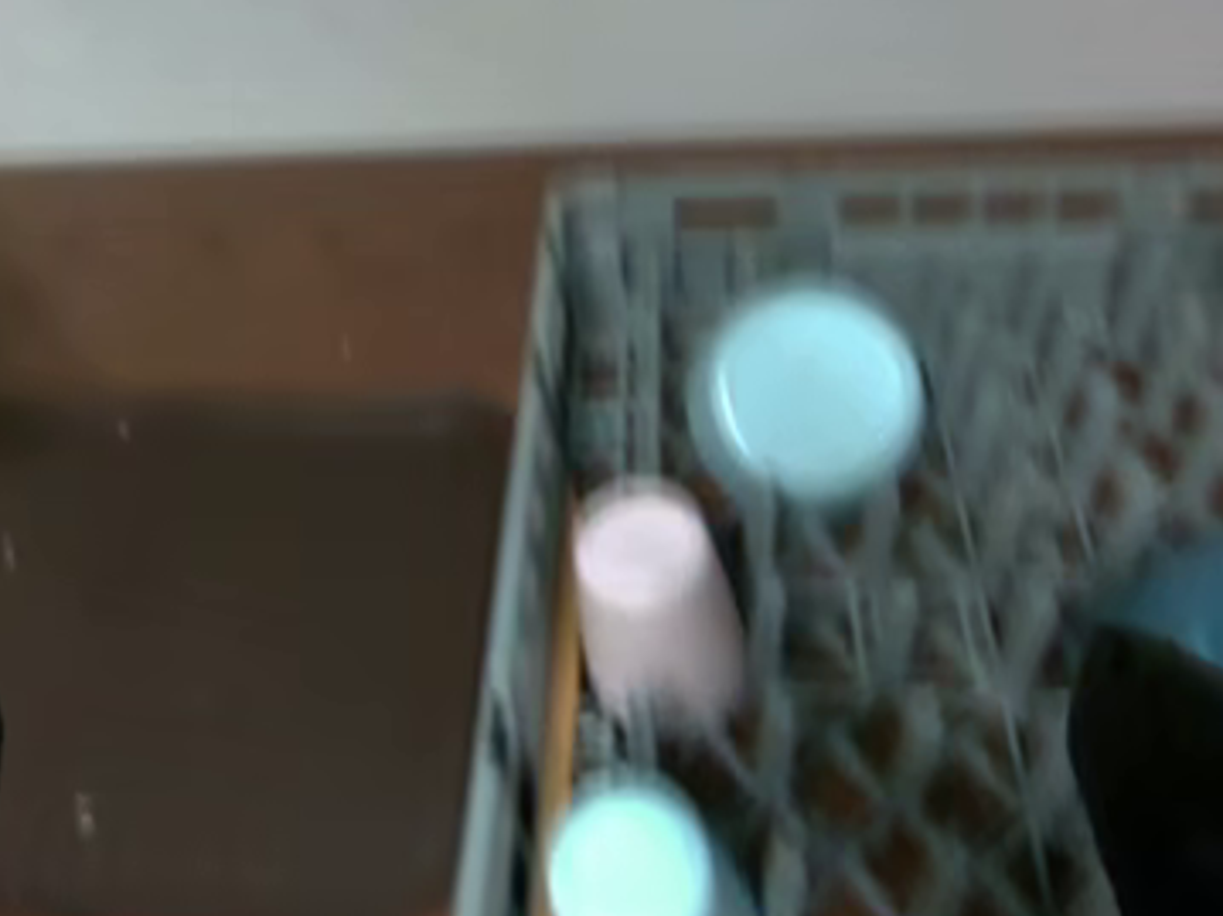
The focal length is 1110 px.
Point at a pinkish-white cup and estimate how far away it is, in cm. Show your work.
Pixel: (659, 607)
Endpoints: (581, 608), (731, 595)
Size in the image = √((731 − 581)² + (608 − 595)²) = 151 px
Real size ≈ 6.3 cm
Depth = focal length × real size / size in the image = 1110 × 6.3 / 151 = 46.3 cm
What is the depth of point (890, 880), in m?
0.433
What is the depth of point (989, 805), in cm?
44.7
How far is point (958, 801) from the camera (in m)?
0.450
